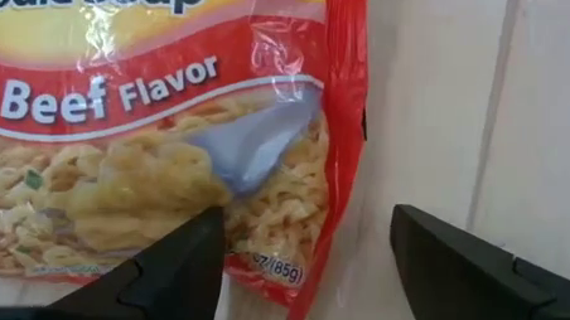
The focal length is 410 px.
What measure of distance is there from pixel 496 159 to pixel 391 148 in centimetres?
2.8

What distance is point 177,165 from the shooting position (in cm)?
9.0

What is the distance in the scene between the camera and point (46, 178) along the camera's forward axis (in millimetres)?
91

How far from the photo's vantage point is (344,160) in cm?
10.3

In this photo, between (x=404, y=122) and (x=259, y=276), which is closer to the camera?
(x=259, y=276)

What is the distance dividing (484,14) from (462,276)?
9.2cm

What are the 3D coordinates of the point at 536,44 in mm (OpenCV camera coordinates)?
(76, -35, 124)

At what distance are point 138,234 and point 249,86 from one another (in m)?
0.04

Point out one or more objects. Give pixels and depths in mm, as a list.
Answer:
- ramen packet (125, 102): 93 mm

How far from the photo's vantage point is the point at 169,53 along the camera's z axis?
3.72 inches

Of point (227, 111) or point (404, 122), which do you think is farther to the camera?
point (404, 122)

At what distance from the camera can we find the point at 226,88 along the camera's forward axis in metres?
0.10

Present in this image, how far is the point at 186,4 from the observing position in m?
0.10

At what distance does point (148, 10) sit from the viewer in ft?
0.32

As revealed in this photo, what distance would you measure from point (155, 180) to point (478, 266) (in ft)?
0.22

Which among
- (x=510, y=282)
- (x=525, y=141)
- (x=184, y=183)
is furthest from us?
(x=525, y=141)

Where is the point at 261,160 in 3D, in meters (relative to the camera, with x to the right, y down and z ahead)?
(-0.005, 0.000, 0.094)

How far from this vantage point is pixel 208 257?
85 millimetres
